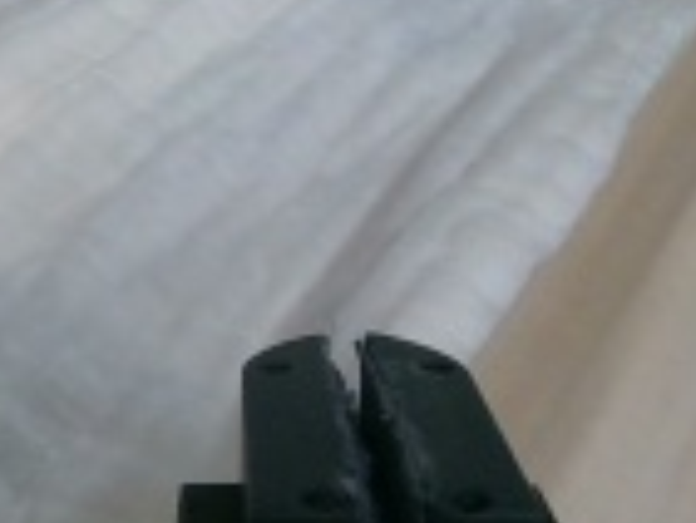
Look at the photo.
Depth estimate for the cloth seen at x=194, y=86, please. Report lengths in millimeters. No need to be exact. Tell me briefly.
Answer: Roughly 185 millimetres.
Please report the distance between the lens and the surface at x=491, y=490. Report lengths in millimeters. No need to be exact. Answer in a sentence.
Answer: The surface at x=491, y=490 sits about 79 millimetres away.
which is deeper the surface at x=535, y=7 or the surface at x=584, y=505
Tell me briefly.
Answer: Probably the surface at x=535, y=7.
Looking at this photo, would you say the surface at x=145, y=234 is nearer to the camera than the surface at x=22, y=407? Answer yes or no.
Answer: No.
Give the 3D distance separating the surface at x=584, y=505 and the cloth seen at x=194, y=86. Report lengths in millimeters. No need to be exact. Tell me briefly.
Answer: roughly 94 millimetres
